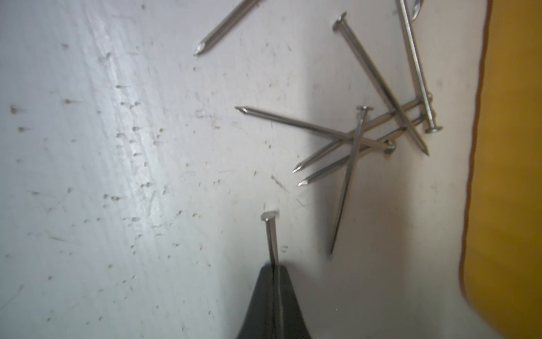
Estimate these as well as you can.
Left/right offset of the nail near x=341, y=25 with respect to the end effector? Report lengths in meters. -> 0.028 to the right
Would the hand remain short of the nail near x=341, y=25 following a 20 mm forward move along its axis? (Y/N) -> Y
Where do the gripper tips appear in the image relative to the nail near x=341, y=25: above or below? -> below
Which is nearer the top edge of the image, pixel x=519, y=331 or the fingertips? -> the fingertips
